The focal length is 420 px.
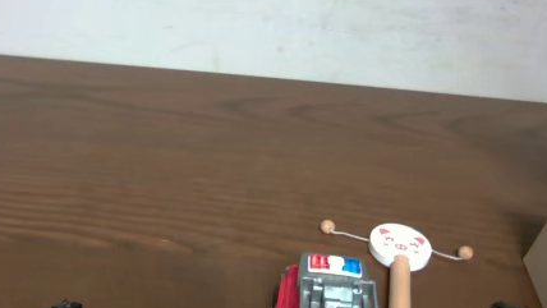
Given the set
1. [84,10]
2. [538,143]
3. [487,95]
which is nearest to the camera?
[538,143]

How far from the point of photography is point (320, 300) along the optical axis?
0.667 ft

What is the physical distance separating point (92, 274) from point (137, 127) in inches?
8.25

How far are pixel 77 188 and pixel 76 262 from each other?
3.56 inches

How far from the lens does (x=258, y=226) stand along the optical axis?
35.1 cm

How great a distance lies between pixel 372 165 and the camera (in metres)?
0.447

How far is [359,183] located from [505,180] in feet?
0.549

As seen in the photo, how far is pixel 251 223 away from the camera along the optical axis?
1.164ft

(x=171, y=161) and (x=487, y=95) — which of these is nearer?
(x=171, y=161)

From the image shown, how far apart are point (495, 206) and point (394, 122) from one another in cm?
17.2

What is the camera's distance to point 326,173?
42.6 centimetres

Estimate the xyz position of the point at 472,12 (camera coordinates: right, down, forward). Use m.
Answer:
(0.266, -0.189, 0.561)

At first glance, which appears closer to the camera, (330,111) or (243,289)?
(243,289)

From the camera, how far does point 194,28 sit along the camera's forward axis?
579 millimetres

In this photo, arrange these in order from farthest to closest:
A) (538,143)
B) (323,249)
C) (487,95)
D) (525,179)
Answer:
(487,95) → (538,143) → (525,179) → (323,249)

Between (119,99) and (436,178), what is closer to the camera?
(436,178)

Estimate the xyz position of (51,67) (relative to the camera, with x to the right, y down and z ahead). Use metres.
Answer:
(-0.307, -0.120, 0.583)

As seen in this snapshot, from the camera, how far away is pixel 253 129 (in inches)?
19.22

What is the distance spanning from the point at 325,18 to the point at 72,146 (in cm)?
35.6

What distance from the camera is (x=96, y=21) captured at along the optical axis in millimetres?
575

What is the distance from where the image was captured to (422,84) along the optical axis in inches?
24.35

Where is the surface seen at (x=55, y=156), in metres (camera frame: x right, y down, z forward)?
(-0.215, 0.003, 0.410)

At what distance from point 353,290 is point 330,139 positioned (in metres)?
0.288
